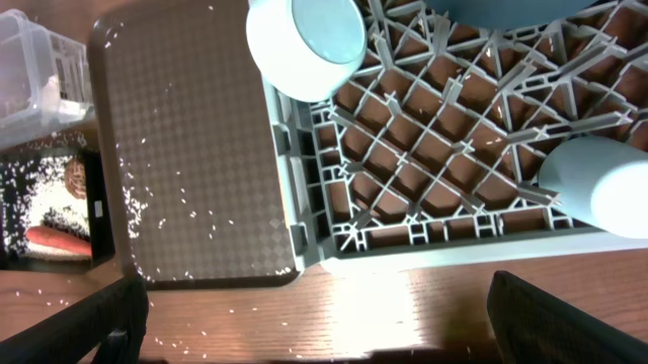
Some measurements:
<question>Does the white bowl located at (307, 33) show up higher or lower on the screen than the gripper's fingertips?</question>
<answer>higher</answer>
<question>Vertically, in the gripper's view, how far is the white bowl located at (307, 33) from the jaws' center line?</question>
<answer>up: 69 mm</answer>
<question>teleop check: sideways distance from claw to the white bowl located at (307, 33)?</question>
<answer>left: 13 mm</answer>
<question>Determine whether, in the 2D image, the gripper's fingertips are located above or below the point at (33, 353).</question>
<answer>above</answer>
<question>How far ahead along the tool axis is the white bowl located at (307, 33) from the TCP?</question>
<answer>233 mm</answer>
